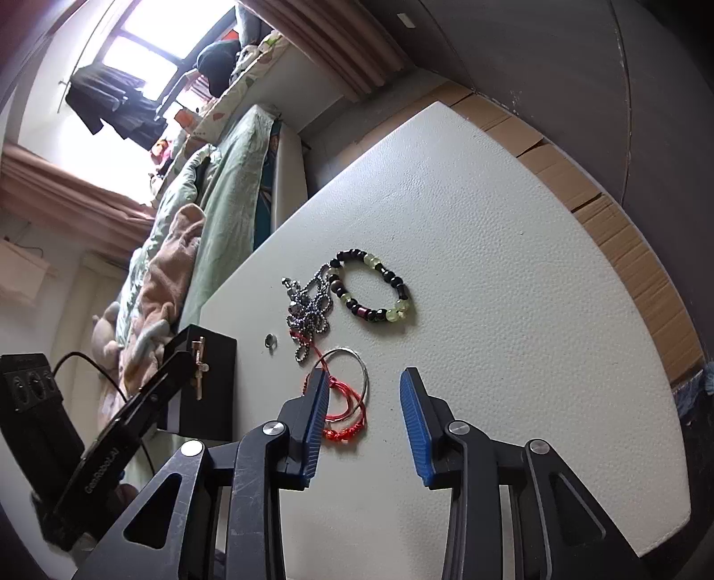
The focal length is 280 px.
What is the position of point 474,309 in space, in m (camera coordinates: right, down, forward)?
(0.058, 0.001, 0.134)

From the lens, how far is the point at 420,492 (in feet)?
0.383

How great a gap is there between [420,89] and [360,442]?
1451mm

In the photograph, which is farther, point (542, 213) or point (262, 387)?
point (262, 387)

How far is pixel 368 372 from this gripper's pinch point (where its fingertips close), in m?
0.036

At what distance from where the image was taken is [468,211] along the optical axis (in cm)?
15.3

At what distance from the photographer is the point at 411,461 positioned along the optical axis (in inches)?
5.03

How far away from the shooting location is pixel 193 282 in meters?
0.487

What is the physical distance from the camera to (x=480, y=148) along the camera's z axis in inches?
6.21

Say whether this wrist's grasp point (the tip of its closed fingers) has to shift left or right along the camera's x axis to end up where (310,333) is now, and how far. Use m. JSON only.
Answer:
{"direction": "left", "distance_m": 0.040}

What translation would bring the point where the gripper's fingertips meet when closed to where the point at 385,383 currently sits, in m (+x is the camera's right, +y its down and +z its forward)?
(0.013, 0.007, 0.026)

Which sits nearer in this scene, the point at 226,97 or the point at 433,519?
the point at 433,519

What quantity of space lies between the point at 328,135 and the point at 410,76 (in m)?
0.606

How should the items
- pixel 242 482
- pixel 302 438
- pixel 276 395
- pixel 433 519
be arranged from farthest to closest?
pixel 276 395 → pixel 433 519 → pixel 302 438 → pixel 242 482

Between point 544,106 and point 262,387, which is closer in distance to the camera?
point 262,387

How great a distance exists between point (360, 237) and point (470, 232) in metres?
0.089

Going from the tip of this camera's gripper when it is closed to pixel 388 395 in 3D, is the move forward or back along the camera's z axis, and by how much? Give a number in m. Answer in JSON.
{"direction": "forward", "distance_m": 0.022}

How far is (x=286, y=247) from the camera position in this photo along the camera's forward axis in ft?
0.917

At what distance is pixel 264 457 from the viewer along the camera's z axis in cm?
6.5

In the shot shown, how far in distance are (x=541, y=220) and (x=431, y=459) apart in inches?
5.08

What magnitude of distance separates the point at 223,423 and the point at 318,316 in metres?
0.155

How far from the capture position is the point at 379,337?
0.169 m

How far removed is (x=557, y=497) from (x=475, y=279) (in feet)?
0.378

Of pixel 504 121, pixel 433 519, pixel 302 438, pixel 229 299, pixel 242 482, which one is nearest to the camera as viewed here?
pixel 242 482

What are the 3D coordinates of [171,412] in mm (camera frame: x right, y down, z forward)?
(-237, 131, 264)

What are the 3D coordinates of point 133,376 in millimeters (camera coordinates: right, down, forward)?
(-431, 131, 376)

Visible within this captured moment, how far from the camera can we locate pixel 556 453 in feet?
0.179
